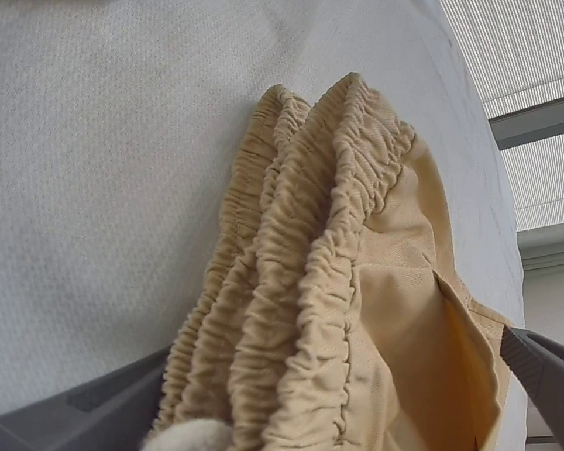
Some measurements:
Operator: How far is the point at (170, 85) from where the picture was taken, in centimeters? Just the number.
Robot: 9.6
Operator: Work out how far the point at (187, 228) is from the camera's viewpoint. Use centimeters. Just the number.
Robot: 9.8
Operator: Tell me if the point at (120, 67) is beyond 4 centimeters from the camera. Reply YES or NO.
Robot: YES.
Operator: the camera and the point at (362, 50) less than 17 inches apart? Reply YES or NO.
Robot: YES.
